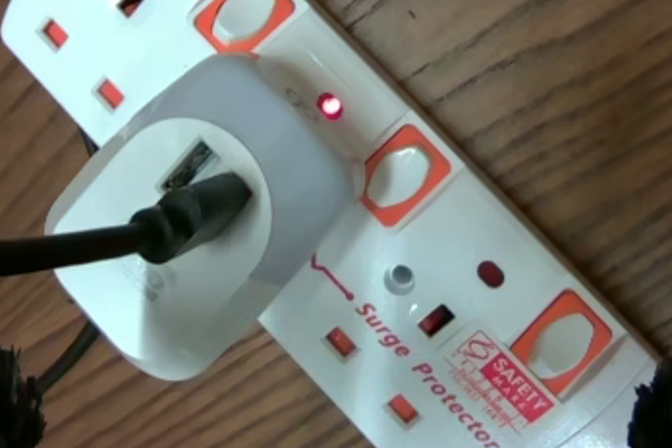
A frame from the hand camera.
(1) Left or right: where is the white adapter located at column 174, row 308 relative to the jaws?
Solution: Looks like left.
